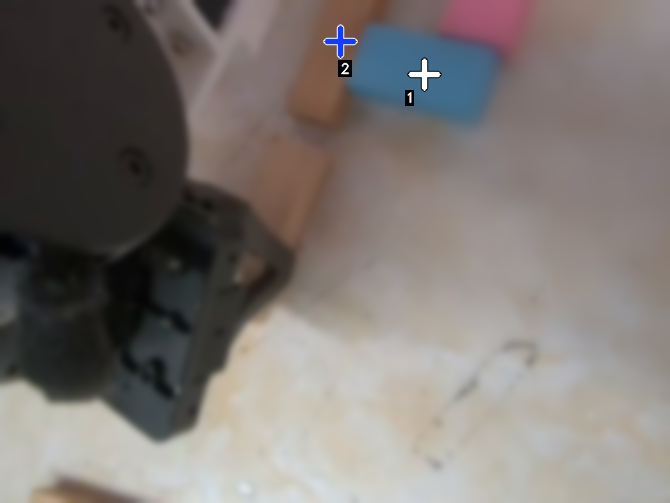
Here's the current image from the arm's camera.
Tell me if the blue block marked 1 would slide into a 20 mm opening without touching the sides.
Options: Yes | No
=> No
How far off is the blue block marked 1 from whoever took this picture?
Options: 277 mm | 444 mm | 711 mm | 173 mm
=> 277 mm
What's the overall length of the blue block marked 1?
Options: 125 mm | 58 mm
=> 58 mm
